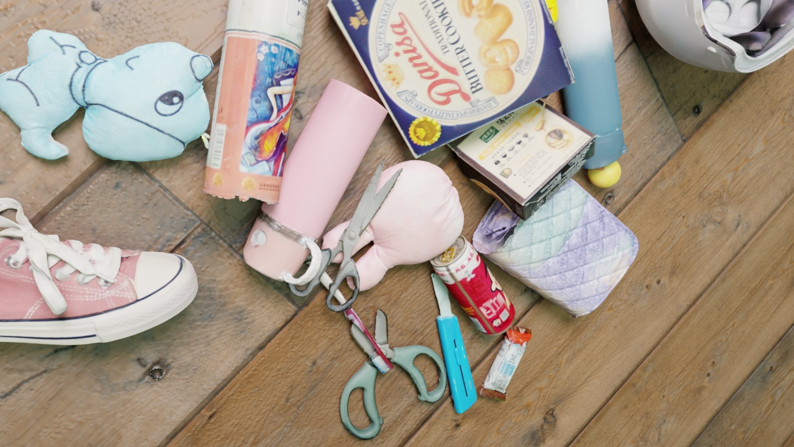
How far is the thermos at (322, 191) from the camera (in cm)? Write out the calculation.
Edges: (360, 90), (261, 274)
Physical size across the line of sight ≈ 20.4 cm
Size in pixels = √((360 - 261)² + (274 - 90)²) = 209 px
Focal length ≈ 570 px
Distance = focal length · physical size / size in pixels = 570 · 20.4 / 209 = 55.6 cm
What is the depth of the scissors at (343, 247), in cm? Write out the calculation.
Edges: (401, 168), (303, 296)
Physical size across the line of sight ≈ 16.6 cm
Size in pixels = √((401 - 303)² + (296 - 168)²) = 161 px
Distance = focal length · physical size / size in pixels = 570 · 16.6 / 161 = 58.8 cm
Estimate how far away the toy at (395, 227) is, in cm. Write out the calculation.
Edges: (356, 266), (452, 182)
Physical size across the line of sight ≈ 13.9 cm
Size in pixels = √((452 - 356)² + (266 - 182)²) = 128 px
Distance = focal length · physical size / size in pixels = 570 · 13.9 / 128 = 61.9 cm
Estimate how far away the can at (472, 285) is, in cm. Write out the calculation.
Edges: (446, 249), (507, 329)
Physical size across the line of sight ≈ 12.1 cm
Size in pixels = √((507 - 446)² + (329 - 249)²) = 101 px
Distance = focal length · physical size / size in pixels = 570 · 12.1 / 101 = 68.3 cm
